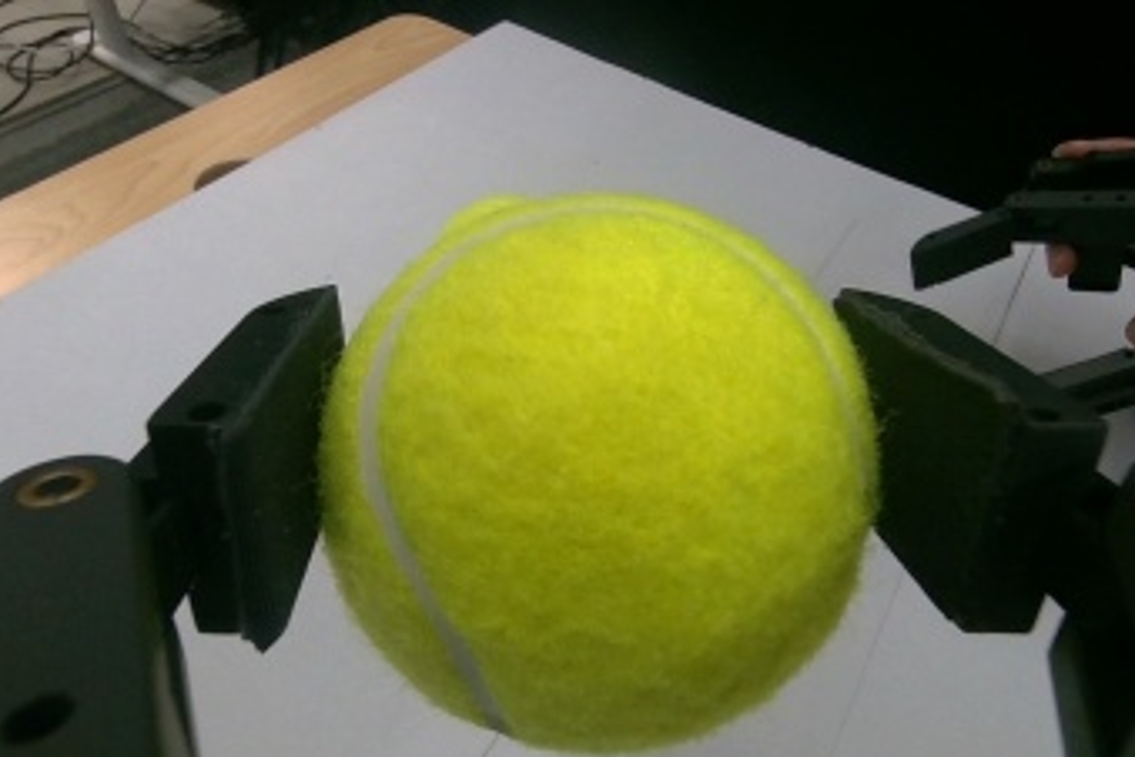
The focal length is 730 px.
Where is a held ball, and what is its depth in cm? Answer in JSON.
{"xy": [600, 467], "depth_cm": 7.6}
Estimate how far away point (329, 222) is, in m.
0.39
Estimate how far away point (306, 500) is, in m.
0.09
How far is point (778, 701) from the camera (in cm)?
24.8
